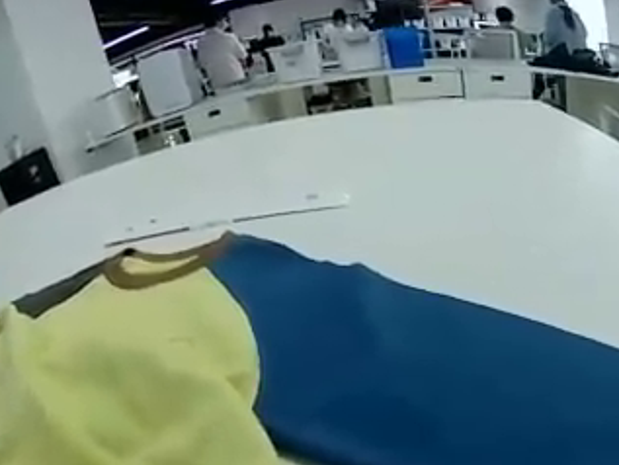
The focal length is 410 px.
**Camera-to-point at (424, 253) range, in metres?**
The point at (424, 253) sits about 0.299m away.

**I want to know how far the point at (248, 20) is from the camera. (Unit: metres)**
The depth is 6.126m.

**Give me the range from the camera to the point at (500, 96). (Unit: metres)**
The camera is 2.040m from the point at (500, 96).

**The point at (418, 157) further away than the point at (440, 464)? Answer yes or no.**
Yes

**I want to know how far the point at (108, 155) is from the camera. (Unit: metres)**
Roughly 2.721m from the viewpoint.

